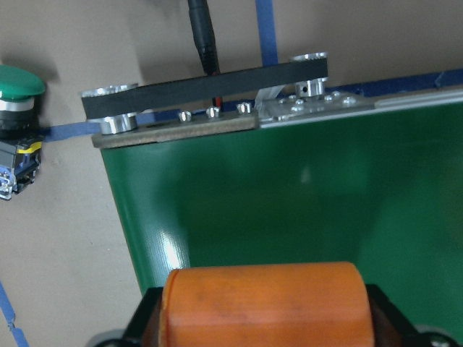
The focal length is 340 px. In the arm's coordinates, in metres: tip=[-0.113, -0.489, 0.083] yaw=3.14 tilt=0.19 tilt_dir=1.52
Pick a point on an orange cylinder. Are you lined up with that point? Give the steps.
Orange cylinder: pixel (291, 305)
Where the gripper would land: (257, 269)
Error right in the picture ≈ 0.011 m
Error up in the picture ≈ 0.018 m, ignoring height (the point only appears below the landing spot because of the viewpoint)
Picture right, in the arm's axes = (cos(yaw), sin(yaw)) = (cos(3.14), sin(3.14)) = (-1.000, 0.002)
Picture up, in the arm's axes = (-sin(yaw), cos(yaw)) = (-0.002, -1.000)
Move = error right × picture right + error up × picture up = 0.011 × (-1.000, 0.002) + 0.018 × (-0.002, -1.000) = (-0.011, -0.018) m
Target = tip + move = (-0.113, -0.489) + (-0.011, -0.018) = (-0.124, -0.507) m
Distance to move = √((-0.011)² + (-0.018)²) = 0.021 m
Lined up (within 0.02 m)? 0.021 ≥ 0.02, so no
